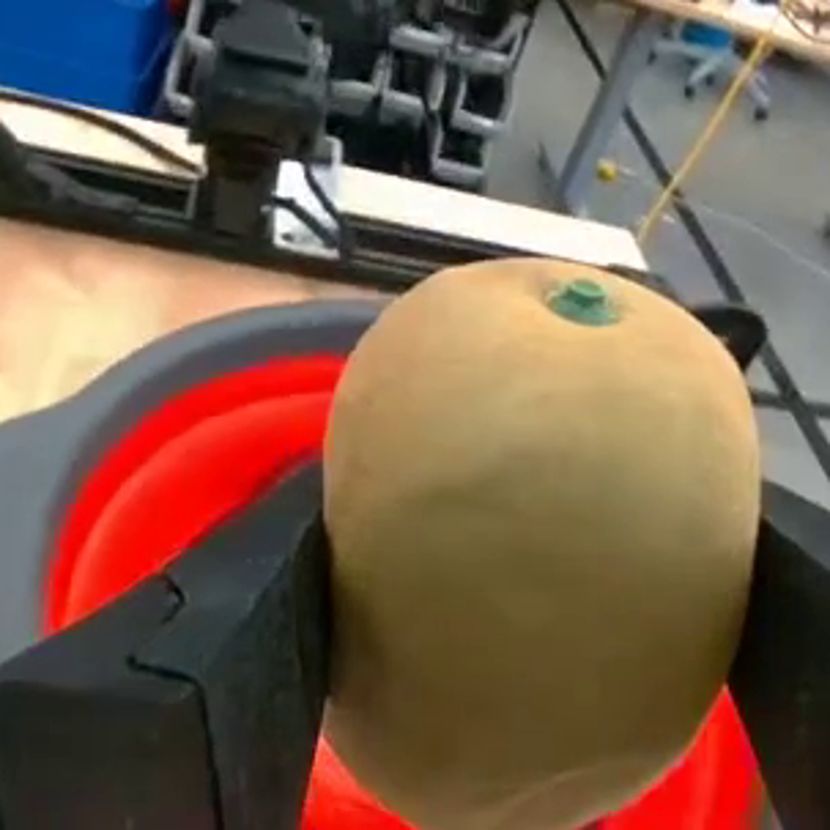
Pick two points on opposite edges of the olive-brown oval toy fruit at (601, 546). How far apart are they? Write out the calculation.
True span: about 4.0 cm
Endpoints: (332, 546), (751, 546)
Span in pixels = 751 - 332 = 419 px
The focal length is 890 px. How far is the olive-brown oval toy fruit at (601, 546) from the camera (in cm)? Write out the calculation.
Distance = focal length * true span / span in pixels = 890 * 4.0 / 419 = 8.5 cm
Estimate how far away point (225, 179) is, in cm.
62.2
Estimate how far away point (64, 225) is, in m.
0.620
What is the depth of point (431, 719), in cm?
8.6
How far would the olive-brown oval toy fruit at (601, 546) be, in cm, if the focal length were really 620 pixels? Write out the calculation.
Distance = focal length * true span / span in pixels = 620 * 4.0 / 419 = 5.9 cm
